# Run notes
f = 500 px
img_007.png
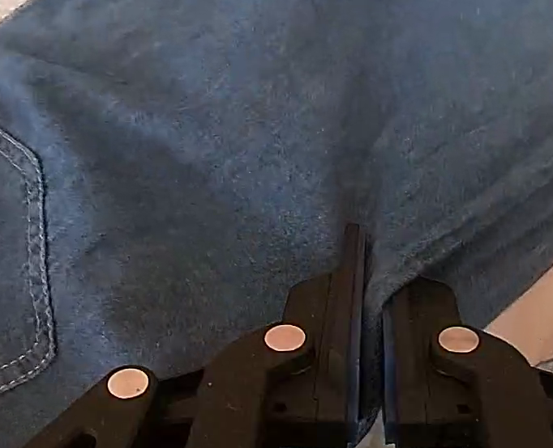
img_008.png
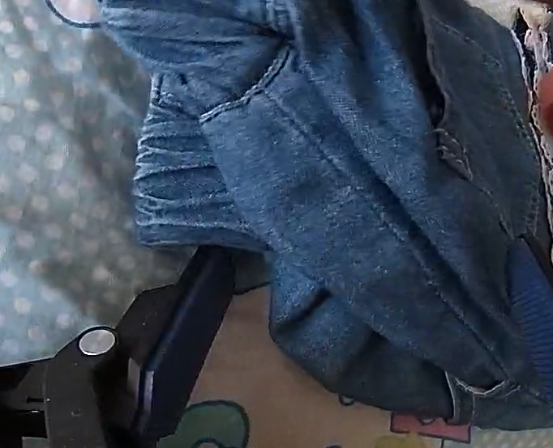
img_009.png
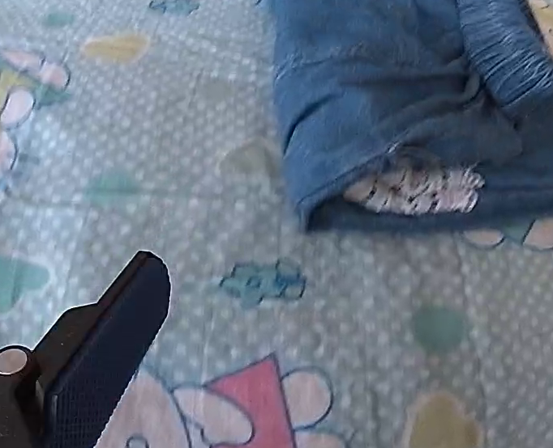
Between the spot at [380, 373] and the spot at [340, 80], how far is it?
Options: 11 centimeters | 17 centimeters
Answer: 11 centimeters
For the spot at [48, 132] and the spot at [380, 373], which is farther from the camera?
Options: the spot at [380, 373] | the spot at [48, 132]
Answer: the spot at [48, 132]
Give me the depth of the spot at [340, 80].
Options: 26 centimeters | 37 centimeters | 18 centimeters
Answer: 18 centimeters
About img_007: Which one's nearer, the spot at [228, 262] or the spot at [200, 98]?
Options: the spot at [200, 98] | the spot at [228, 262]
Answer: the spot at [228, 262]
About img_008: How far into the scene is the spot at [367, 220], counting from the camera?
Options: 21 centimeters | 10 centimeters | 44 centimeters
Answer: 10 centimeters
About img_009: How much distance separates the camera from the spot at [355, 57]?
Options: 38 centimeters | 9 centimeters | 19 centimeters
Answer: 19 centimeters
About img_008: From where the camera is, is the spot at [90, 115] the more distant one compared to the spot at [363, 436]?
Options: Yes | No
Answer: No
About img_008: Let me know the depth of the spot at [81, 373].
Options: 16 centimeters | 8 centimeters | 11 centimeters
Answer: 8 centimeters
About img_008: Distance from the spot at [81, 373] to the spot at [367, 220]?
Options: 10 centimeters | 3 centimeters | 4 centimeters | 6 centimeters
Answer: 6 centimeters
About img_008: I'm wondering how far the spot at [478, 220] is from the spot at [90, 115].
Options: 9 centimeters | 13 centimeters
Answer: 9 centimeters
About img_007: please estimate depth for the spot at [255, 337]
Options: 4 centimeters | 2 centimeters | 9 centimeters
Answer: 9 centimeters
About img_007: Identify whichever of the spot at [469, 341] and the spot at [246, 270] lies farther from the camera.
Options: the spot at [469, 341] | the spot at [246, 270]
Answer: the spot at [246, 270]
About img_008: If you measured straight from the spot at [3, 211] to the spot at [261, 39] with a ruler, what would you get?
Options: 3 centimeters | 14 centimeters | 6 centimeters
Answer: 6 centimeters
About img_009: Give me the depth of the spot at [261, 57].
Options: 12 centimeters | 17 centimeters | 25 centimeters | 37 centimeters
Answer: 25 centimeters
